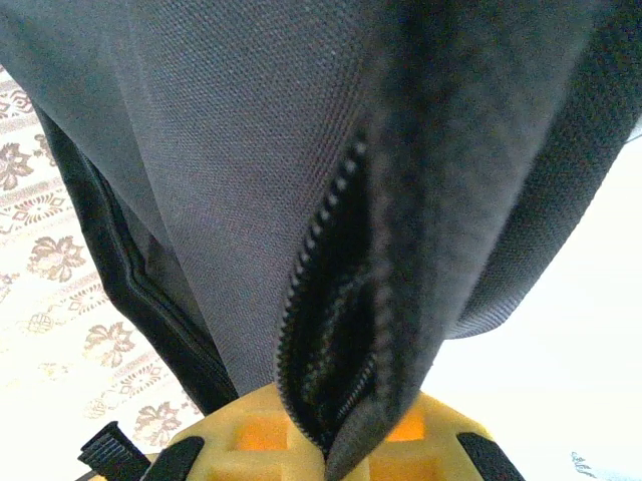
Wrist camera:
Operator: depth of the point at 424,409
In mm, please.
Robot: 70 millimetres
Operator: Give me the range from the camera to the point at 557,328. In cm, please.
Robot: 12.5 centimetres
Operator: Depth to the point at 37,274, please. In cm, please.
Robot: 52.9 centimetres
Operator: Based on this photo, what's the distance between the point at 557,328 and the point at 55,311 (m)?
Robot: 0.610 metres
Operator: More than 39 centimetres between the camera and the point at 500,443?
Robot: No
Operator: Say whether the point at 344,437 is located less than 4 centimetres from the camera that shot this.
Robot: No
